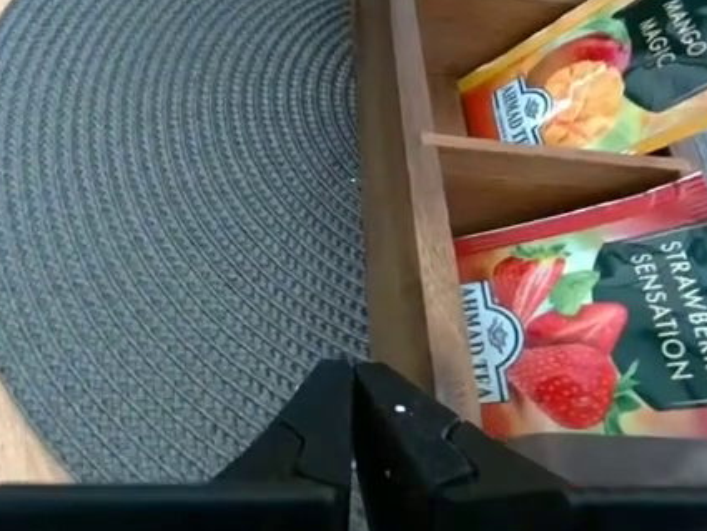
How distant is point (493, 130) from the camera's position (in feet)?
0.648

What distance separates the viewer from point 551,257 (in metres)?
0.157

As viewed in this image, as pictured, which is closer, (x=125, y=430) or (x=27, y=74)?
(x=125, y=430)

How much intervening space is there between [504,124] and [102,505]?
7.36 inches

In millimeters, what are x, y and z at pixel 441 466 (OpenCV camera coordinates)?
(10, 24, 64)

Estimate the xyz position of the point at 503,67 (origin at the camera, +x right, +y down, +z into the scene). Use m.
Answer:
(0.053, -0.071, 0.202)

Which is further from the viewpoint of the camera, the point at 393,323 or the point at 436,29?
the point at 436,29

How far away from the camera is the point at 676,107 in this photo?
165 millimetres

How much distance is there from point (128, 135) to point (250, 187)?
0.047 meters

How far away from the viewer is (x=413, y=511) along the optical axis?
6.9cm

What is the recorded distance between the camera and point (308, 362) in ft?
0.499

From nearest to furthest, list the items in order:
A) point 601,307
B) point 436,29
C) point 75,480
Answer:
point 75,480 < point 601,307 < point 436,29

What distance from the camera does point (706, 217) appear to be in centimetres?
14.9

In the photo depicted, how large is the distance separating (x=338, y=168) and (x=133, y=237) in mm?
74

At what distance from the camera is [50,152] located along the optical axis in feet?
0.563

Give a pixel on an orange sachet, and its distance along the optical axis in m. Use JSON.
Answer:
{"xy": [619, 70], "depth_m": 0.177}

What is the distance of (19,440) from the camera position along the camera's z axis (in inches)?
4.94

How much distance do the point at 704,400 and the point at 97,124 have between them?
19.4 cm

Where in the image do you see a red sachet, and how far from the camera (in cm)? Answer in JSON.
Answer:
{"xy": [611, 318], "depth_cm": 14.6}
